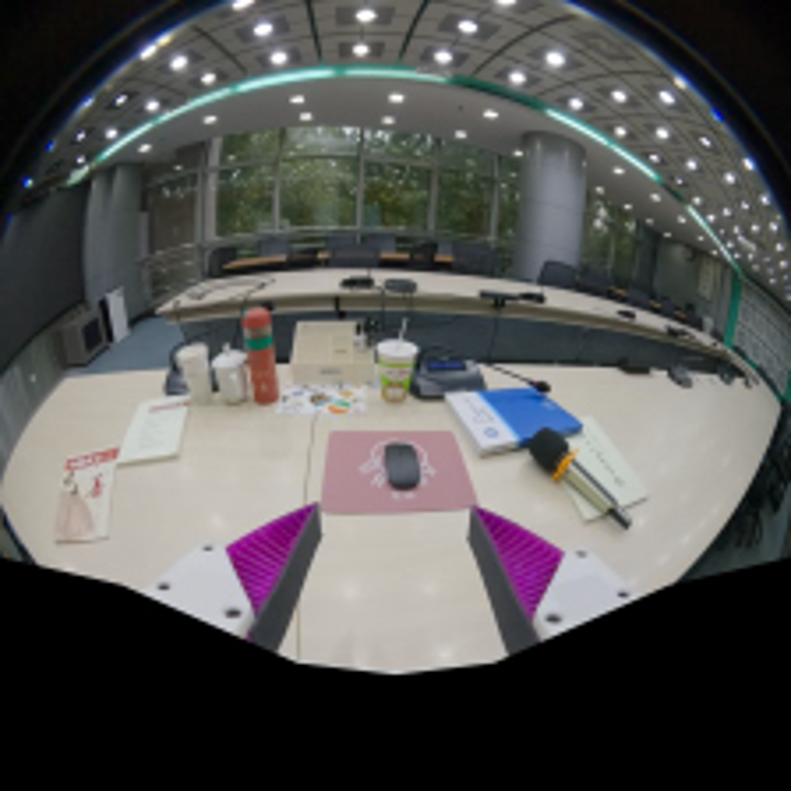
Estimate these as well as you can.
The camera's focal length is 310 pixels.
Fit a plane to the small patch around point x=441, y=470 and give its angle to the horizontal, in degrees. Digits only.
1

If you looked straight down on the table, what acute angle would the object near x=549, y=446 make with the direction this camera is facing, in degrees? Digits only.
38

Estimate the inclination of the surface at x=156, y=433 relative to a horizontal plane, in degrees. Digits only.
0

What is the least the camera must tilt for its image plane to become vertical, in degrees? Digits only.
31

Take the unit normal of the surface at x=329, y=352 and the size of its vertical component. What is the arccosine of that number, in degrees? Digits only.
28

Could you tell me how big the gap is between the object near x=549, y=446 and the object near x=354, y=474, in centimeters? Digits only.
12.1

